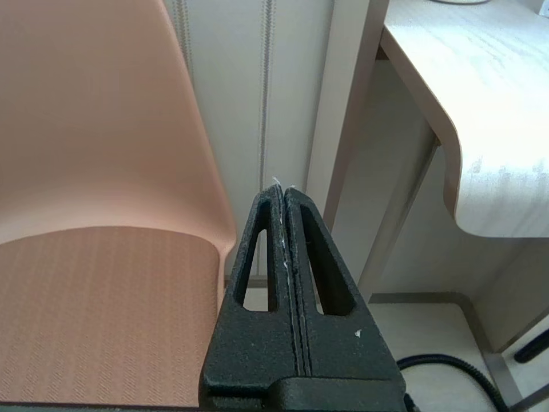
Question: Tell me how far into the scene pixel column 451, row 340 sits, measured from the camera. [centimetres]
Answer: 107.2cm

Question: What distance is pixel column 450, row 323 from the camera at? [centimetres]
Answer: 110.4cm

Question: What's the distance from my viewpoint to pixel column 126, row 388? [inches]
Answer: 14.9in

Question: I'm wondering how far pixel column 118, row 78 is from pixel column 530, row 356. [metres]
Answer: 1.133m

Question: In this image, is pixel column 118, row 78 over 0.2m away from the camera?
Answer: Yes

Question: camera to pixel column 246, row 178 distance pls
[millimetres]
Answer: 779mm

